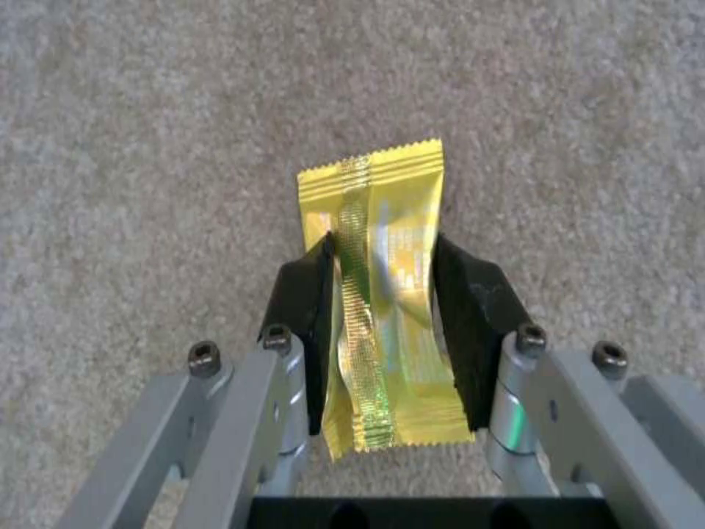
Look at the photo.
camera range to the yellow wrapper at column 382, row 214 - 12.3 cm
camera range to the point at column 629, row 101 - 12.3 cm
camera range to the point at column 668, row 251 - 12.3 cm
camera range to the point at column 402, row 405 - 12.3 cm
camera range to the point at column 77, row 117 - 14.3 cm
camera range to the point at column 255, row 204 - 13.7 cm
